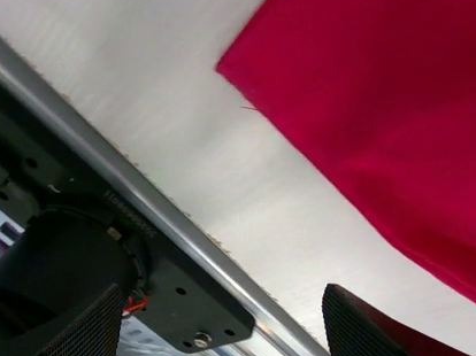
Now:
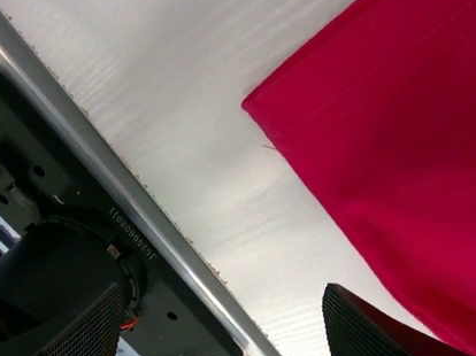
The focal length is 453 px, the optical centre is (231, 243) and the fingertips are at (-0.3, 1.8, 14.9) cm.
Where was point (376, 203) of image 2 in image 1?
[365, 153]
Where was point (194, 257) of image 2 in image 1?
[195, 230]
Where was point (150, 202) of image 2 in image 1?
[143, 180]
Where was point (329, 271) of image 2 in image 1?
[329, 230]
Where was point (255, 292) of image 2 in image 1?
[259, 258]
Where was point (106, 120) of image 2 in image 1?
[87, 103]
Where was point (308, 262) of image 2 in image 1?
[308, 222]
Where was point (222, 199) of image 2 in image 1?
[213, 168]
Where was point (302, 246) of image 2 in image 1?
[300, 207]
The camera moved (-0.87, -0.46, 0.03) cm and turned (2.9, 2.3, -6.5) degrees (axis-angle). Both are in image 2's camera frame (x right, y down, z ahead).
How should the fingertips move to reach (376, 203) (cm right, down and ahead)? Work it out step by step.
In image 1: (365, 153)
Lens distortion: small
With the camera's turn undone = (365, 153) rotated by (-2.9, -2.3, 6.5) degrees = (352, 192)
Disparity in x = 352 - 376 = -24 px
Pixels from centre = 352 - 231 = 121 px
Depth = (focal length * move right - pixels from centre * move ahead) / disparity = (453 * (-0.87) - 121 * 0.03) / (-24) = (-394.11 - 3.63) / (-24) = -397.74 / (-24) = 16.6 cm
Right of the camera = (x - centre x) * depth / focal length = (376 - 231) * 16.6 / 453 = 5.3 cm
Down from the camera = (y - centre y) * depth / focal length = (203 - 243) * 16.6 / 453 = -1.5 cm
From the fingertips = (right, down, depth) - fingertips = (5.3, -1.5, 16.6) - (-0.3, 1.8, 14.9) = (5.6, -3.3, 1.7) cm
Is that point where the fingertips would close? no
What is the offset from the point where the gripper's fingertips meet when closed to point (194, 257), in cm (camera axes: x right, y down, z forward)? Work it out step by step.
In image 1: (195, 230)
Lens distortion: small
With the camera's turn undone = (195, 230) rotated by (-2.9, -2.3, 6.5) degrees = (177, 248)
Disparity in x = 177 - 194 = -17 px
Pixels from centre = 177 - 231 = -54 px
Depth = (focal length * move right - pixels from centre * move ahead) / disparity = (453 * (-0.87) - (-54) * 0.03) / (-17) = (-394.11 - (-1.62)) / (-17) = -392.49 / (-17) = 23.1 cm
Right of the camera = (x - centre x) * depth / focal length = (194 - 231) * 23.1 / 453 = -1.9 cm
Down from the camera = (y - centre y) * depth / focal length = (257 - 243) * 23.1 / 453 = 0.7 cm
From the fingertips = (right, down, depth) - fingertips = (-1.9, 0.7, 23.1) - (-0.3, 1.8, 14.9) = (-1.6, -1.1, 8.2) cm
Is that point where the fingertips would close? no
